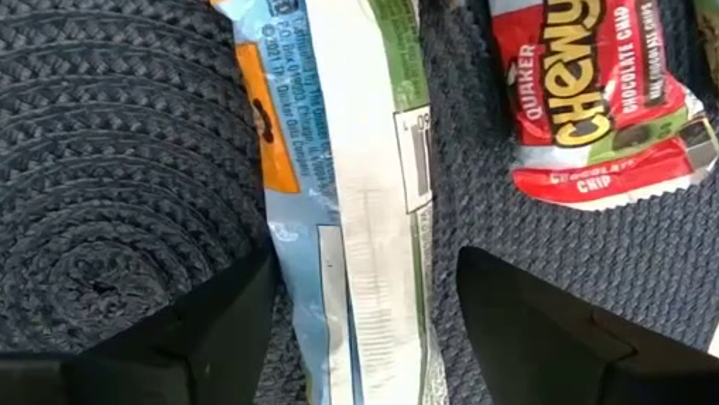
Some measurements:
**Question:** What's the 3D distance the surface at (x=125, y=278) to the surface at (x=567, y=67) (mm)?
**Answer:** 109 mm

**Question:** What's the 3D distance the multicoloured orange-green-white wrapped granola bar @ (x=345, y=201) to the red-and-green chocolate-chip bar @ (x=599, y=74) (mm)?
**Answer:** 63 mm

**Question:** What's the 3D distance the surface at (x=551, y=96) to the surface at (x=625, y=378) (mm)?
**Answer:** 68 mm

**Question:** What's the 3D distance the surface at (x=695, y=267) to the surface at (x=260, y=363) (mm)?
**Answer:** 145 mm

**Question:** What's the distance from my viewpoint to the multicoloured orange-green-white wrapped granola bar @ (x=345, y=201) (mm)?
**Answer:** 86 mm

